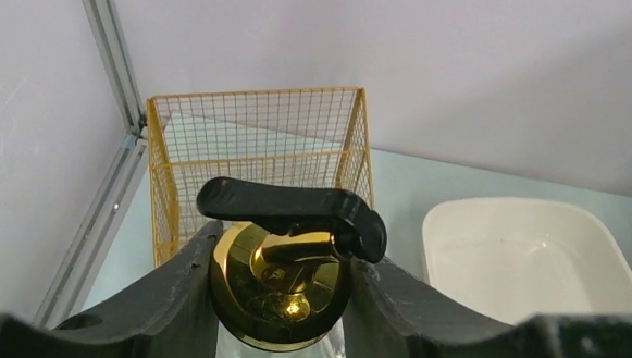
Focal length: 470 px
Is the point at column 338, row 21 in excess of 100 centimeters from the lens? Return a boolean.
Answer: false
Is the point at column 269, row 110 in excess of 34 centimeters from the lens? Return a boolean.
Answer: true
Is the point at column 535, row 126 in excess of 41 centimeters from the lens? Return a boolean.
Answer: true
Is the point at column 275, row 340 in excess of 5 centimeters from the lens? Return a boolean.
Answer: true
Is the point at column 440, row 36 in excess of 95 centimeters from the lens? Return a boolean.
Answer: false
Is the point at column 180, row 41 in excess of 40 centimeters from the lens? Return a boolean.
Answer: true
